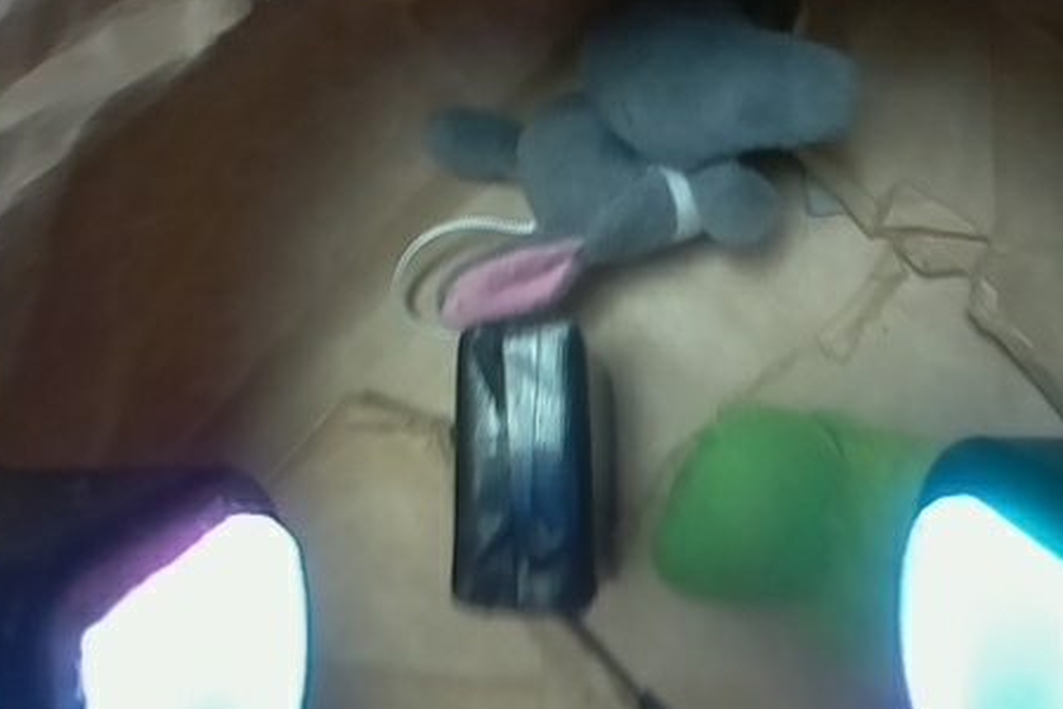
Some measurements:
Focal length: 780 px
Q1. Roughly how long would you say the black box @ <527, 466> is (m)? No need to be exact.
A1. 0.05 m

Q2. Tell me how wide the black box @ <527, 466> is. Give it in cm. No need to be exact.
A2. 2 cm

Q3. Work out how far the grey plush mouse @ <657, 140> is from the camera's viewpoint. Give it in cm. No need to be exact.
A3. 14 cm

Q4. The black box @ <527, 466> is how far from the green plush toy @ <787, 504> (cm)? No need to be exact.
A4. 4 cm

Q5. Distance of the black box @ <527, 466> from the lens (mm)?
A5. 127 mm

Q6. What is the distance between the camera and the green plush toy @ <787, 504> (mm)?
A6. 131 mm

